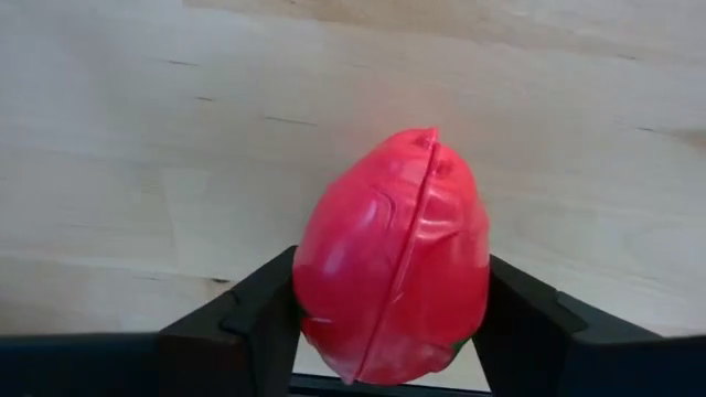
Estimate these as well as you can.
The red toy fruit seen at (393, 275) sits 37 mm from the gripper's fingertips.
